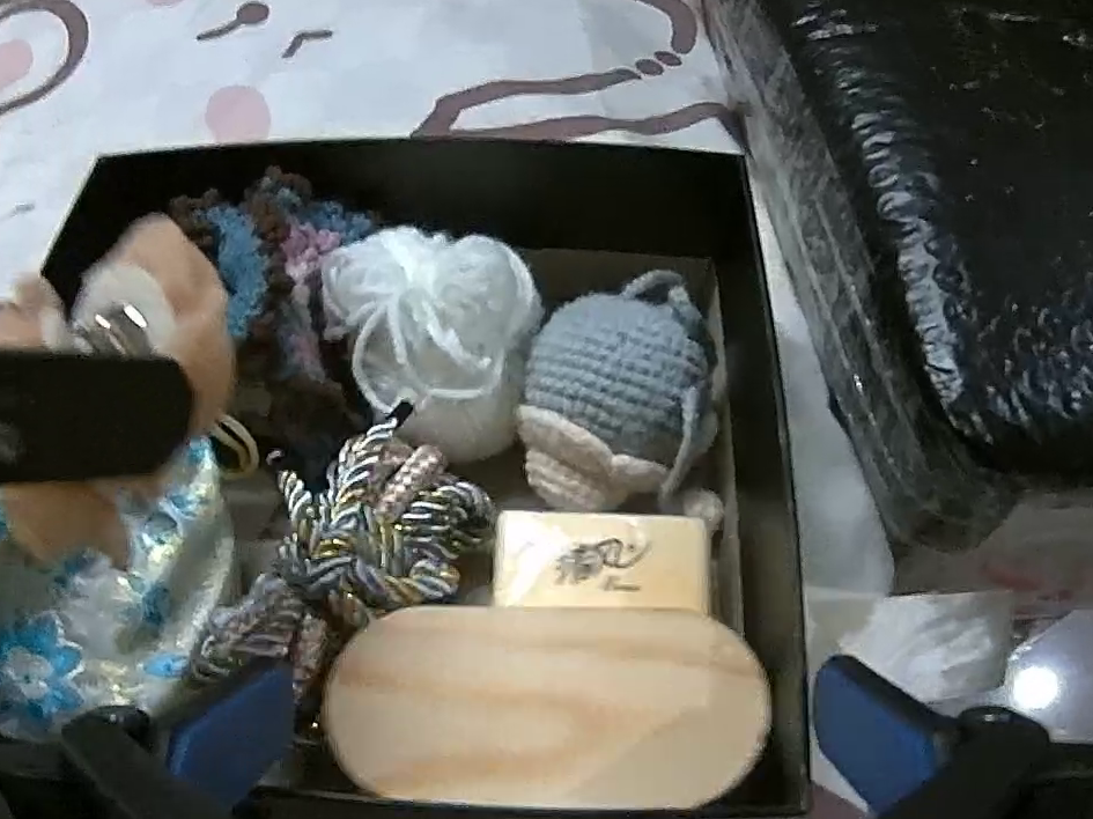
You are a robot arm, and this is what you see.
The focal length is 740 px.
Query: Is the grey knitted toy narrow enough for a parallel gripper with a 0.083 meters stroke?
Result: yes
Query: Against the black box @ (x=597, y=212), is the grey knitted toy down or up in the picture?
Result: down
